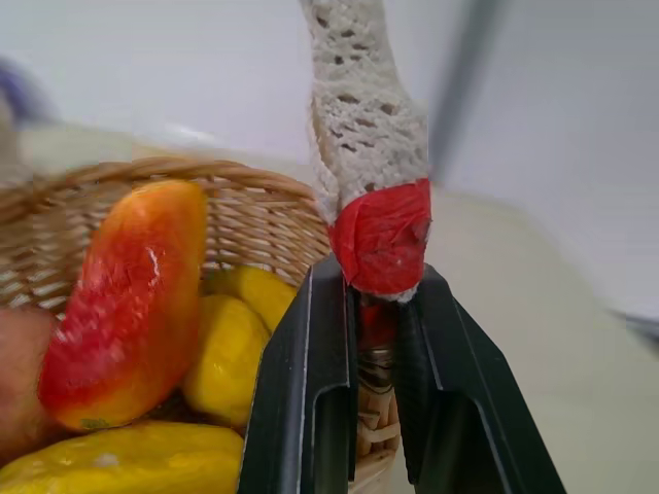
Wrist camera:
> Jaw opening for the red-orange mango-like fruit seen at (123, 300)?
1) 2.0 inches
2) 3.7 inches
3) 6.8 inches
1
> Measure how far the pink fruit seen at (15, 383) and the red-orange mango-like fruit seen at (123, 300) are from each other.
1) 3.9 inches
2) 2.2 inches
2
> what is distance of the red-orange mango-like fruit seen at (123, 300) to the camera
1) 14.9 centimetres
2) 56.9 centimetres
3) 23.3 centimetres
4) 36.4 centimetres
1
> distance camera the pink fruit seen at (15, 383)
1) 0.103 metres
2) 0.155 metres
2
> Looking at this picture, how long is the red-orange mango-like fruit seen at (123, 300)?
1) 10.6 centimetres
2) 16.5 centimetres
1
